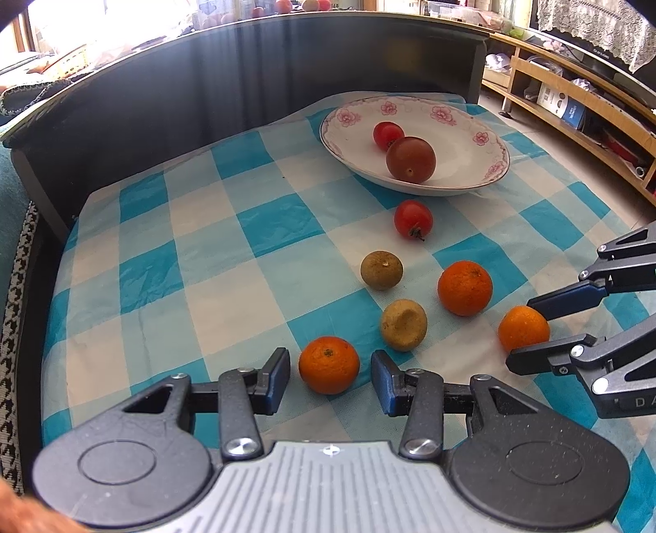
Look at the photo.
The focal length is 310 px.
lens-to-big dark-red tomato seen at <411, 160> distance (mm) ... 227
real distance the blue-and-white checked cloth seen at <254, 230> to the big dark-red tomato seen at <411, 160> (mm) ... 139
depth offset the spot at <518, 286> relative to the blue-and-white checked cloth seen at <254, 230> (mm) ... -41
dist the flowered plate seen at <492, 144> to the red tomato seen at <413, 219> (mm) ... 153
